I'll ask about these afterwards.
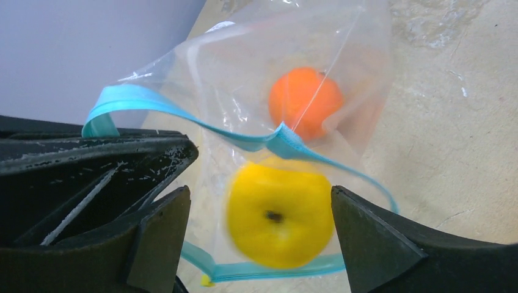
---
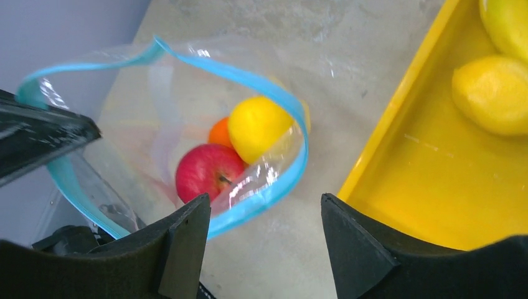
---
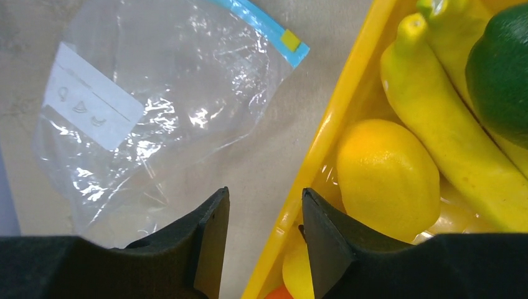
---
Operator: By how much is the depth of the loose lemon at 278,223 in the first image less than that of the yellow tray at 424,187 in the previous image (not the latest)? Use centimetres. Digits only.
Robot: 15.1
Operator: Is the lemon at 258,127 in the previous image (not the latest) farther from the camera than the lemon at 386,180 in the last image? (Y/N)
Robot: Y
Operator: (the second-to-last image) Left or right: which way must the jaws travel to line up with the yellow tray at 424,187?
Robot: right
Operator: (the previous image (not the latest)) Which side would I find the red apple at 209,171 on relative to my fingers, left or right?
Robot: left
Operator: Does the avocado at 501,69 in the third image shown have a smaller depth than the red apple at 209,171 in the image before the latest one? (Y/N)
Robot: Y
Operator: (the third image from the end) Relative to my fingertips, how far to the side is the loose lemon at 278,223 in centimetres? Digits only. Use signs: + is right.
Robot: 1.0
